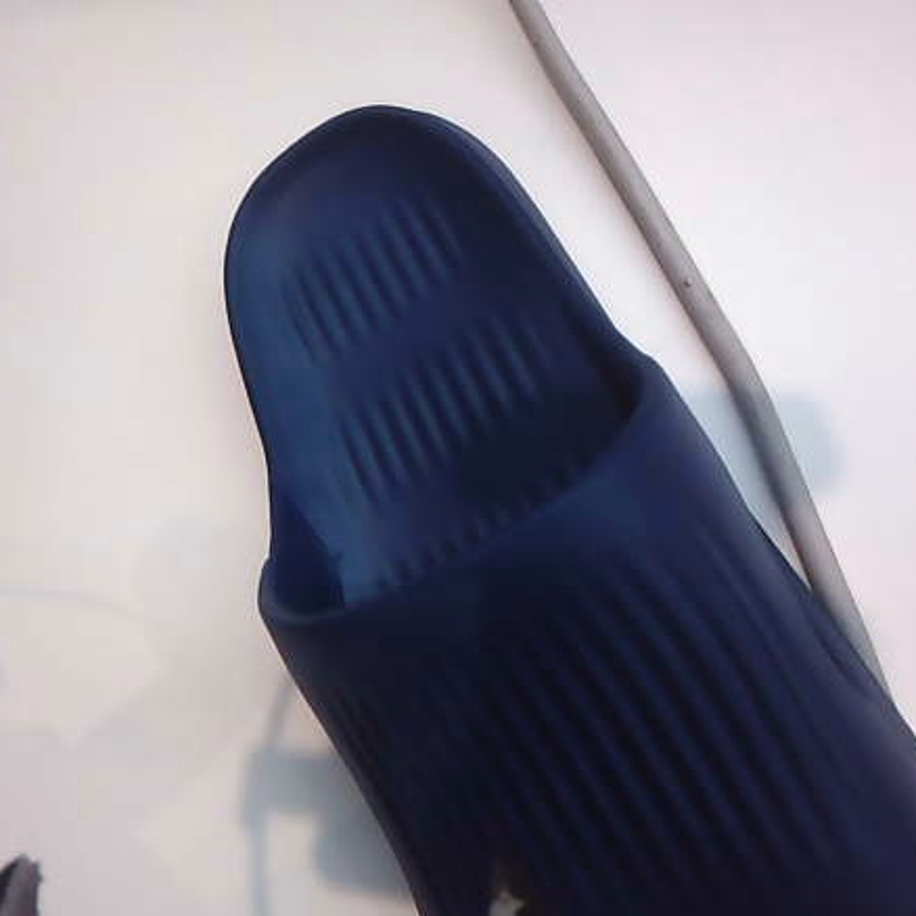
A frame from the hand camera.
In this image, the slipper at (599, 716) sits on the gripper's right.
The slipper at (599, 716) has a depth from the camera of seventeen centimetres.
